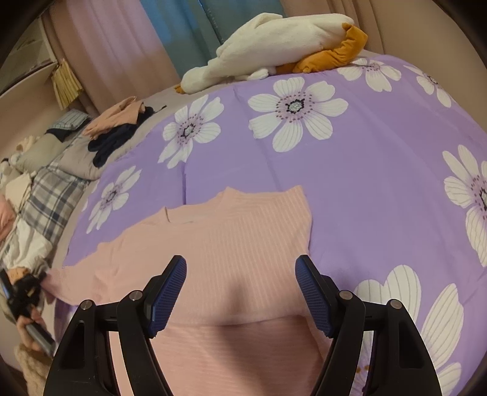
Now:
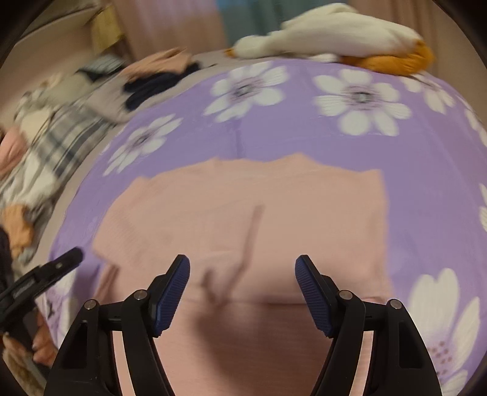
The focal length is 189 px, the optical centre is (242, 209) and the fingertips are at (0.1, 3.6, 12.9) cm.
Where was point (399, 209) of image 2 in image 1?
[330, 217]
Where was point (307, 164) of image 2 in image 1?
[236, 197]
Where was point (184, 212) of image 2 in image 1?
[148, 259]
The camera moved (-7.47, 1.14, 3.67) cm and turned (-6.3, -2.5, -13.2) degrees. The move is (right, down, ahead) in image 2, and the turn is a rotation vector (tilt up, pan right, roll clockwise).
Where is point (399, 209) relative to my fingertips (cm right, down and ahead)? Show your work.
Same point in image 1: (330, 217)
Lens distortion: too large to triangulate
Depth ≈ 17.1 cm
Right of the camera ≈ 19.0 cm
Down from the camera ≈ 0.0 cm
Offset = (right, down, depth) − fingertips = (19.0, 0.0, 17.1) − (0.1, 3.6, 12.9) = (18.9, -3.6, 4.2) cm
If I closed now, would that point be between the fingertips? no
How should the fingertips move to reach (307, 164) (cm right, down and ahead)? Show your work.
Same point in image 1: (236, 197)
Lens distortion: too large to triangulate
Depth ≈ 24.1 cm
Right of the camera ≈ 8.8 cm
Down from the camera ≈ -6.1 cm
Offset = (right, down, depth) − fingertips = (8.8, -6.1, 24.1) − (0.1, 3.6, 12.9) = (8.7, -9.7, 11.2) cm
If I closed now, would that point be between the fingertips? no
